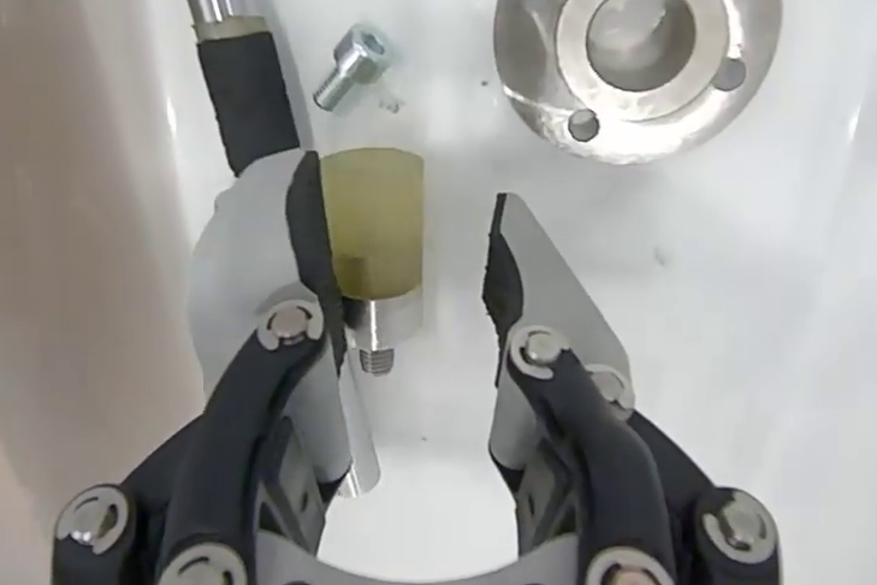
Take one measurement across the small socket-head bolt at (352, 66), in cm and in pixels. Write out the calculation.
Physical size ≈ 2.4 cm
Opposite edges: (318, 106), (382, 32)
Apparent size = sqrt((382 - 318)^2 + (106 - 32)^2) = 98 px
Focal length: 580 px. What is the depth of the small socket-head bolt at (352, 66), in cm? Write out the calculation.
Distance = focal length * physical size / apparent size = 580 * 2.4 / 98 = 14.2 cm
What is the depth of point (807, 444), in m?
0.146
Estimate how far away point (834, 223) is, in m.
0.125
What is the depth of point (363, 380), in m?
0.178
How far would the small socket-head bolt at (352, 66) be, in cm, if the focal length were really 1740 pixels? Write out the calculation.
Distance = focal length * physical size / apparent size = 1740 * 2.4 / 98 = 42.6 cm
